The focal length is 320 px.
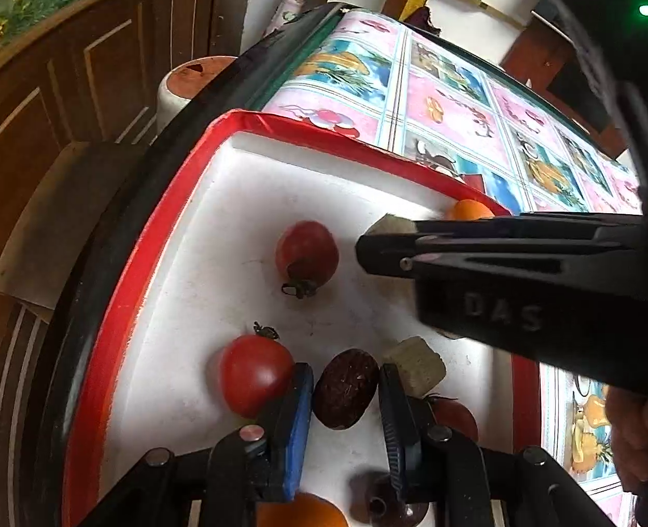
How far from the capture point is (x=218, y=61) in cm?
64.1

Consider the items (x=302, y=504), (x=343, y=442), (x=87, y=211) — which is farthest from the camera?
(x=87, y=211)

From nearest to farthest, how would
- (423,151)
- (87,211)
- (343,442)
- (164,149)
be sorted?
(343,442) → (164,149) → (423,151) → (87,211)

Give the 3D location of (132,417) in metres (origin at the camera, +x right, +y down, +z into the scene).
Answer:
(-0.083, 0.063, 0.107)

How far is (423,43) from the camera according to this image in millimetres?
406

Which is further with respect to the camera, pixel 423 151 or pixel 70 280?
pixel 423 151

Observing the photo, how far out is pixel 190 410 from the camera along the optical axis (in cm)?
11.6

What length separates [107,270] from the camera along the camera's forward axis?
0.139 meters

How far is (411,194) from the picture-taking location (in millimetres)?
199

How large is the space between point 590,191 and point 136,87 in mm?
1304

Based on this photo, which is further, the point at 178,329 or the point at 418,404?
the point at 178,329

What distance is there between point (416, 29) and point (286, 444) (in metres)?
0.620

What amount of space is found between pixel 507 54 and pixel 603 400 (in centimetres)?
160.2

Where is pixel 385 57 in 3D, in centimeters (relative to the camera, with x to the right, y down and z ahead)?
(6.8, -24.9, 32.2)

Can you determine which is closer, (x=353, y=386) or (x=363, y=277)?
(x=353, y=386)

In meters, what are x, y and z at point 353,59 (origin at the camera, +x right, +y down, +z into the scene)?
(0.028, -0.218, 0.290)

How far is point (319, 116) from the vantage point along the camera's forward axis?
229mm

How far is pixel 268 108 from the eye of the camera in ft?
0.739

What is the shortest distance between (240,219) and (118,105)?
1.072 m

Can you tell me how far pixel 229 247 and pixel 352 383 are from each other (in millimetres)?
90

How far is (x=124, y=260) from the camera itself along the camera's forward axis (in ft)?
0.475

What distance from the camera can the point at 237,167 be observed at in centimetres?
18.2

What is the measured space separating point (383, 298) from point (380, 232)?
1.52 inches
